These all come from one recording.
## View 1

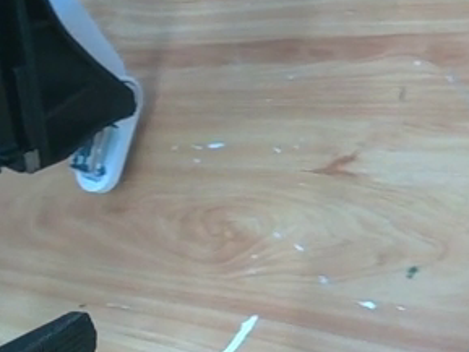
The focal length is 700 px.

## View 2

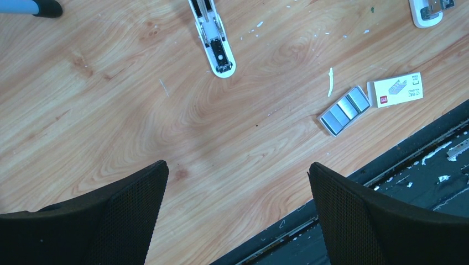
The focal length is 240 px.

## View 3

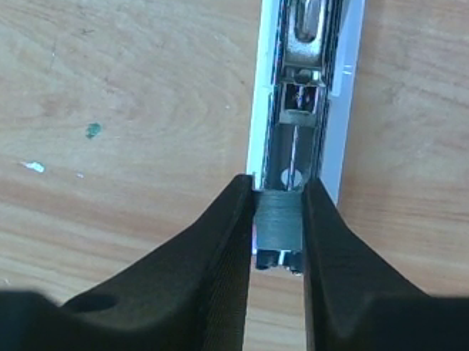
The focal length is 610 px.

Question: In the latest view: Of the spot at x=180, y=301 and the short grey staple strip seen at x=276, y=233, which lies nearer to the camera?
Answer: the spot at x=180, y=301

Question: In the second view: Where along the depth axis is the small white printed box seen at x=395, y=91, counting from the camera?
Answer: 26.8 centimeters

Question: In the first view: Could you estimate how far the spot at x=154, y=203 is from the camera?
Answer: 39.4 centimeters

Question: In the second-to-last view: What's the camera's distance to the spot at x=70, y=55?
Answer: 27.0 centimeters

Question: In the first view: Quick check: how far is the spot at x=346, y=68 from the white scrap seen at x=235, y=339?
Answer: 14.7 centimeters

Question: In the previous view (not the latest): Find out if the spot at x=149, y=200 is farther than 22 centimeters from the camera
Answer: no

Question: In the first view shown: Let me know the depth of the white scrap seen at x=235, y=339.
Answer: 34.2 centimeters

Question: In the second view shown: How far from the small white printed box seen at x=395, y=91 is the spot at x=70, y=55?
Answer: 37.2 centimeters

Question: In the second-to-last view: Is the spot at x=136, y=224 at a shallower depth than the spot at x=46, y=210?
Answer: no

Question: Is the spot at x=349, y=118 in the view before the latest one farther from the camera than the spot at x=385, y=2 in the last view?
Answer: yes

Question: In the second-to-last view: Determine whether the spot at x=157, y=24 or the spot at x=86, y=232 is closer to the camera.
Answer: the spot at x=86, y=232

